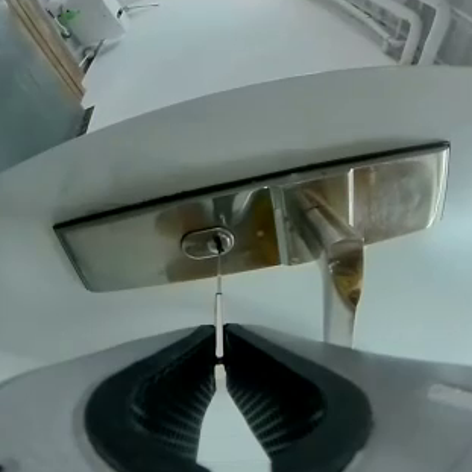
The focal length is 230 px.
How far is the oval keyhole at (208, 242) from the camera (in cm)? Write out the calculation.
Actual size ~ 3.7 cm
Edges: (181, 247), (235, 239)
Apparent size = sqrt((235 - 181)**2 + (247 - 239)**2) = 55 px
Depth = focal length * actual size / apparent size = 230 * 3.7 / 55 = 15.5 cm
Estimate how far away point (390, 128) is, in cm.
12.1
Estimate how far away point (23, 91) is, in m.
0.936
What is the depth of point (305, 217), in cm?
13.5
